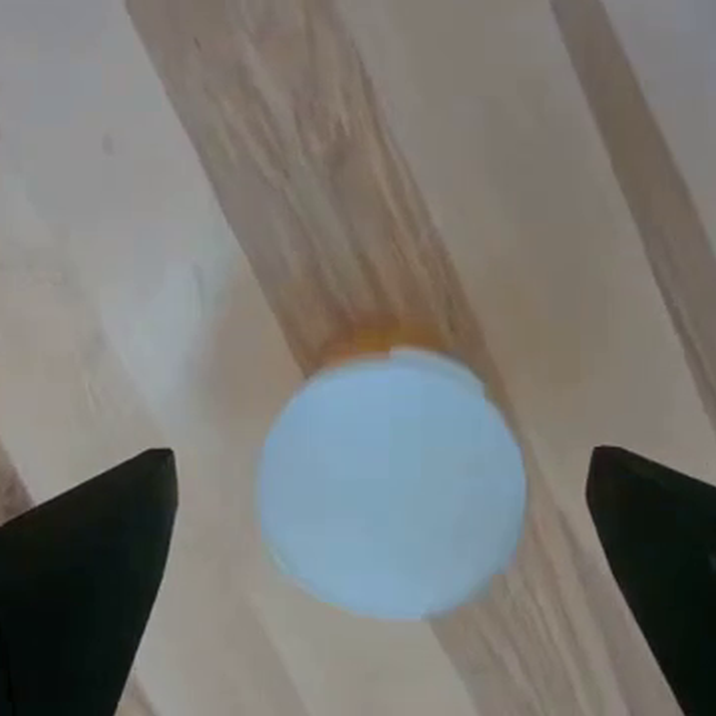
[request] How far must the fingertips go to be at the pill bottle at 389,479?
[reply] Approximately 0.005 meters.
